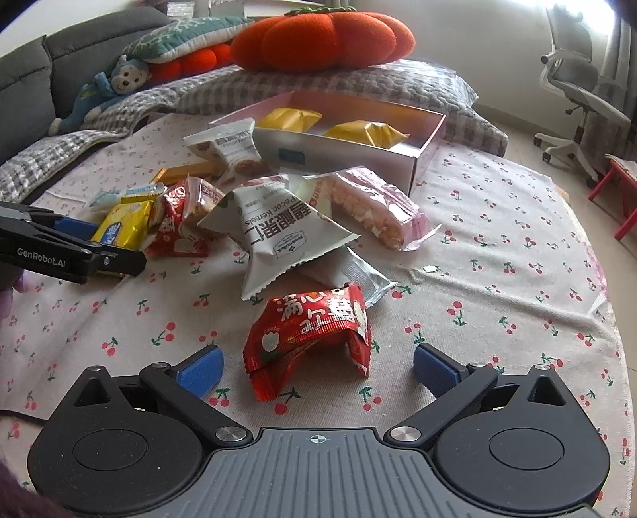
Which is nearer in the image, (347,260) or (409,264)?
(347,260)

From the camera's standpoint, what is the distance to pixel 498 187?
0.29 m

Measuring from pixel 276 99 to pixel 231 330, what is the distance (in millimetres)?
387

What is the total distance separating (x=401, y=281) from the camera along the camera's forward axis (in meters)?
0.19

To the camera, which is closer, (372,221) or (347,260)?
(347,260)

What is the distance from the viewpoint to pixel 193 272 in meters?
0.20

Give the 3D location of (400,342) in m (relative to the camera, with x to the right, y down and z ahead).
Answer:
(0.045, 0.038, 0.160)

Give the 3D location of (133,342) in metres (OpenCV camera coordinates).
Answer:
(-0.117, 0.042, 0.156)

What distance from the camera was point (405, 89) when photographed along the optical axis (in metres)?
0.39

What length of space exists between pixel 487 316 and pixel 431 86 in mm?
423

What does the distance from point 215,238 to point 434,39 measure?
7.419 feet

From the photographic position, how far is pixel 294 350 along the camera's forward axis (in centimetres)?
13.0

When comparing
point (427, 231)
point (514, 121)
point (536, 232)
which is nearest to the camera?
point (427, 231)

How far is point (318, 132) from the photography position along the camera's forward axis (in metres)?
0.39

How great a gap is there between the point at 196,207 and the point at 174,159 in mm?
242

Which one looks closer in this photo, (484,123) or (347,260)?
(347,260)

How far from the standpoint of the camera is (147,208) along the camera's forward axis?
225mm

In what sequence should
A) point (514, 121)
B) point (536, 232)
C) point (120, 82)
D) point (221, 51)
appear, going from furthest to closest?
1. point (514, 121)
2. point (221, 51)
3. point (120, 82)
4. point (536, 232)

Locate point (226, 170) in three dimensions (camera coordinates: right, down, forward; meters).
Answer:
(-0.085, -0.095, 0.251)

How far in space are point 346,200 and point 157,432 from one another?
0.668 feet

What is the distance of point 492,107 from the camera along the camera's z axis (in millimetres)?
1654

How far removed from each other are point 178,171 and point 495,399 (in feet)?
1.20

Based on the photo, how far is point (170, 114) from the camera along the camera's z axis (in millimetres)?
518
